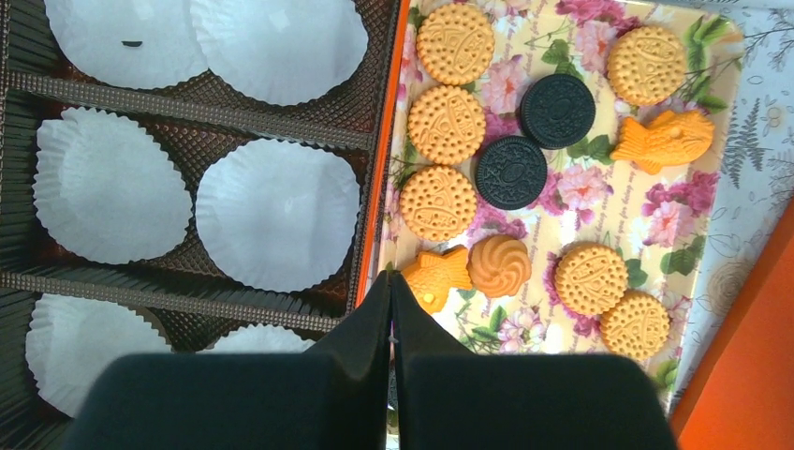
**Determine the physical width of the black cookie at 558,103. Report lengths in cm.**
Close to 4.7 cm.

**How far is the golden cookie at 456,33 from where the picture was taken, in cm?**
Somewhere near 24.2 cm.

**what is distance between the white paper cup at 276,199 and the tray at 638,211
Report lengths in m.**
About 0.242 m.

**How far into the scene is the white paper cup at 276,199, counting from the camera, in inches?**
10.0 in or so.

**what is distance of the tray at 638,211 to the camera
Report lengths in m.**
I'd estimate 0.273 m.

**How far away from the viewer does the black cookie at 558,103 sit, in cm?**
Somewhere near 24.7 cm.

